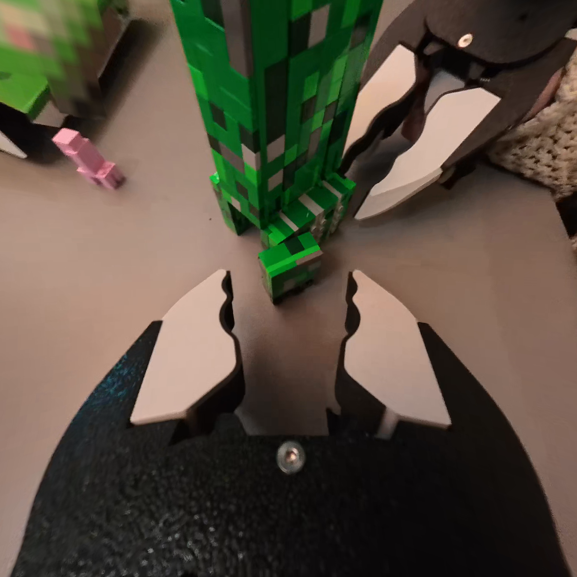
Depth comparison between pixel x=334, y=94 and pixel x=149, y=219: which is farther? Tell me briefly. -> It's pixel x=149, y=219.
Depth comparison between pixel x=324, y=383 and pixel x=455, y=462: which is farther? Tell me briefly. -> It's pixel x=324, y=383.
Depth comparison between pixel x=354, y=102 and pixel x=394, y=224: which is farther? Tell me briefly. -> It's pixel x=394, y=224.
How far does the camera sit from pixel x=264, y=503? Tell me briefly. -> 0.043 m, roughly.
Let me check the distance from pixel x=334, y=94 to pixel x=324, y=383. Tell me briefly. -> Around 0.152 m.
